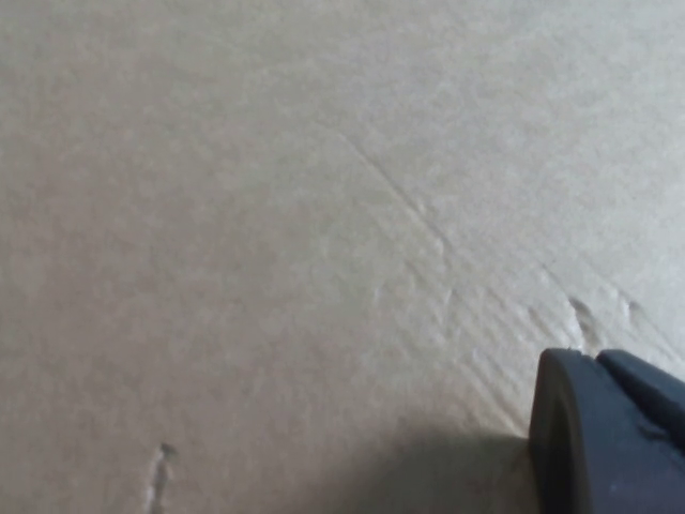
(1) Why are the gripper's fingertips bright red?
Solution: They aren't red; the fingertips are a dark grey or black.
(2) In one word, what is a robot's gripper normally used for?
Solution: Grasping
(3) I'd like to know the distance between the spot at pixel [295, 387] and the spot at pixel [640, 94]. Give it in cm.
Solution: about 17.1 cm
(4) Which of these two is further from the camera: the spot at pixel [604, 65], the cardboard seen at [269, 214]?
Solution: the spot at pixel [604, 65]
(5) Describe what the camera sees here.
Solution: A plain brownish-grey surface that looks like cardboard fills most of the view, with some creases and dents running across it. Dark gripper fingertips poke in at the lower right corner, with a soft shadow beside them. No loose objects are clearly visible on the surface.
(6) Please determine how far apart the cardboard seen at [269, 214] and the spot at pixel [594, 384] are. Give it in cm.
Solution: about 9.4 cm
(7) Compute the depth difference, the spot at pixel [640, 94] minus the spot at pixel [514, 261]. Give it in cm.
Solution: about 5.4 cm
